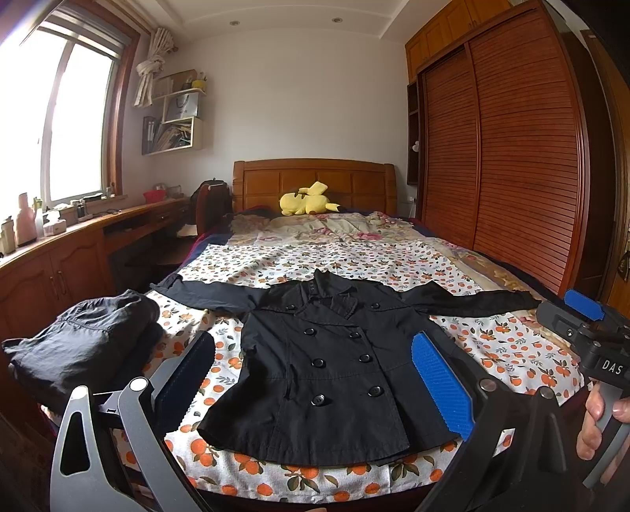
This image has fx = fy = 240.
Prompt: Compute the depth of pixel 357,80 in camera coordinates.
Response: Pixel 357,80 sits about 183.4 centimetres away.

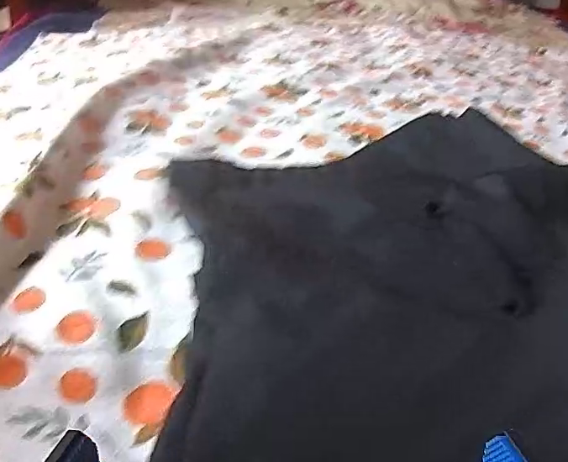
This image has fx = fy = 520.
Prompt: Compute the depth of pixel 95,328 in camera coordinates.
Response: Pixel 95,328 sits about 24.6 centimetres away.

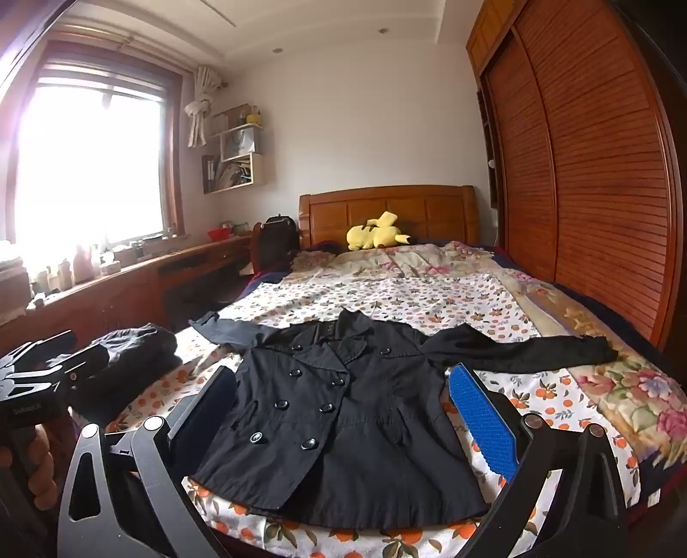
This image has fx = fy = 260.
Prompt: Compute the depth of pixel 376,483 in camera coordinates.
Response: Pixel 376,483 sits about 27.3 centimetres away.

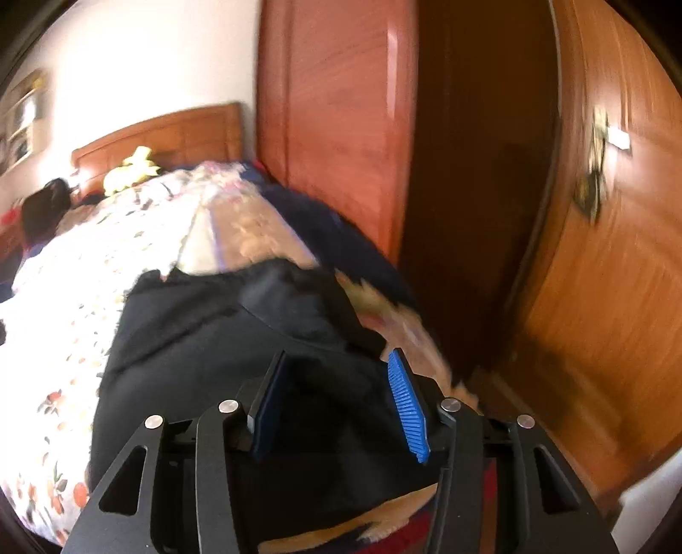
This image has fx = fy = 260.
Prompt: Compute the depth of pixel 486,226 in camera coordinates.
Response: Pixel 486,226 sits about 50.0 centimetres away.

